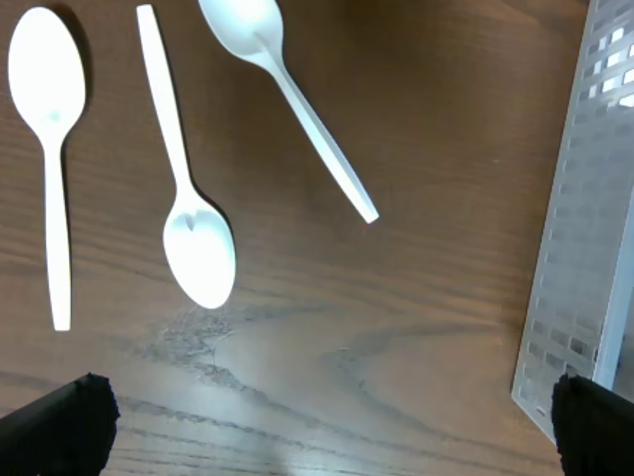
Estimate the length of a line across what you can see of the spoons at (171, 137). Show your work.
Real span ~ 16.9 cm
Edge pixels: (139, 6), (214, 308)
Apparent span = sqrt((214 - 139)**2 + (308 - 6)**2) = 311 px
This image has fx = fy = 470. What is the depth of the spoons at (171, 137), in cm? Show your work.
Depth = focal length * real span / apparent span = 470 * 16.9 / 311 = 25.5 cm
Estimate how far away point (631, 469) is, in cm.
7.2
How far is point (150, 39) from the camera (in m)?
0.252
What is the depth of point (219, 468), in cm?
27.3
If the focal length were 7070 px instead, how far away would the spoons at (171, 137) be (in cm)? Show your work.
Depth = focal length * real span / apparent span = 7070 * 16.9 / 311 = 384.2 cm
